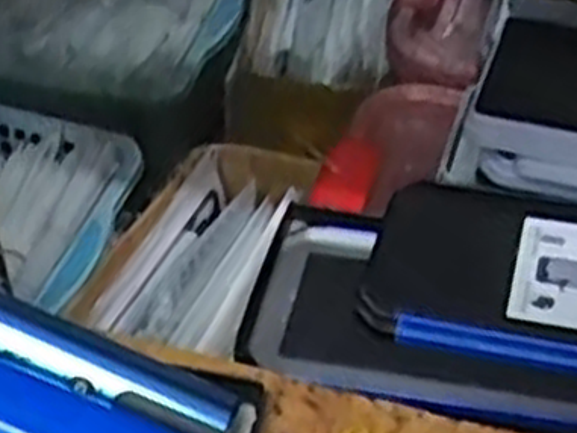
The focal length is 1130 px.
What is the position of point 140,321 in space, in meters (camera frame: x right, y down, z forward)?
(-0.078, 0.055, 0.591)

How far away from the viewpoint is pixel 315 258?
0.513 metres

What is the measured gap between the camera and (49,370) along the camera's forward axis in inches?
15.69

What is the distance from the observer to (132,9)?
30.06 inches

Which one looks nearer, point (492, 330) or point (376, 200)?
point (492, 330)

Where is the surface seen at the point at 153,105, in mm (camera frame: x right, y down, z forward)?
(-85, -69, 712)

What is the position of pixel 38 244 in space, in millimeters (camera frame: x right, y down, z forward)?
(-141, 16, 635)

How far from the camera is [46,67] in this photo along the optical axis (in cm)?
71.0

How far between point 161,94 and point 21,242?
0.449 feet

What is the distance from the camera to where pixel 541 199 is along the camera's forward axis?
526 millimetres

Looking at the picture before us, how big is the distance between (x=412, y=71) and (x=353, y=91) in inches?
1.79

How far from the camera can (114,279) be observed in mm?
588

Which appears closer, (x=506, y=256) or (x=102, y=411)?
(x=102, y=411)

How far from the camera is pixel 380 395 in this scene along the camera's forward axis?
17.82 inches

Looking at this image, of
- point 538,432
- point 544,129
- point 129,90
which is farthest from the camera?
point 129,90

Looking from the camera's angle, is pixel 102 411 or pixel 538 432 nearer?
pixel 102 411

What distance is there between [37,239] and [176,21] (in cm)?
20.5

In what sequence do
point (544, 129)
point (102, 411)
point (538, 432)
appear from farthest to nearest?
point (544, 129)
point (538, 432)
point (102, 411)

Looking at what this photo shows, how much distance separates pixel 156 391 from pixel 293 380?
68 millimetres

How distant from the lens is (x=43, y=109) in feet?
2.366

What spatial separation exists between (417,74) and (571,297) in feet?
0.679

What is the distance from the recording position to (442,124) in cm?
59.7
